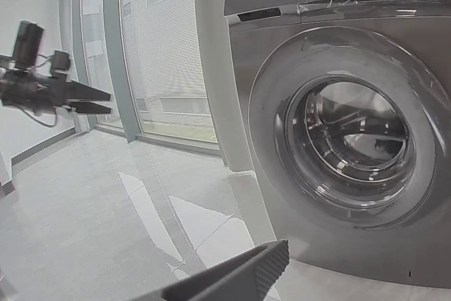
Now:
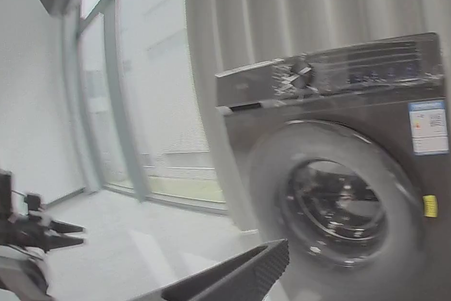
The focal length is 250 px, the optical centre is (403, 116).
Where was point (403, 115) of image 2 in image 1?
out of view
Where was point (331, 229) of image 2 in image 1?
[340, 168]
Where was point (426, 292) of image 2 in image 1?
[440, 245]
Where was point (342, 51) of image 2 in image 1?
out of view
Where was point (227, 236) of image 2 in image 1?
[218, 176]
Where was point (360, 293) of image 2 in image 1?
[365, 242]
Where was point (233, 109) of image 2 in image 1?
[244, 16]
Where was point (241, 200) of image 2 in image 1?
[236, 138]
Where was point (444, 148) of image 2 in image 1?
out of view
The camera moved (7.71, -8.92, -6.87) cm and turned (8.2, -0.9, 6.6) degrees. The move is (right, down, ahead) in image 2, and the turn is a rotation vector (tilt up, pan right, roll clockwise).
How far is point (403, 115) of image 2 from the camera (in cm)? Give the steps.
Same point in image 1: out of view, so can't triangulate
Depth: about 49.7 cm
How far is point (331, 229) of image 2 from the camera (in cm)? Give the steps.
Same point in image 1: (340, 168)
Lens distortion: too large to triangulate
Depth: about 67.8 cm
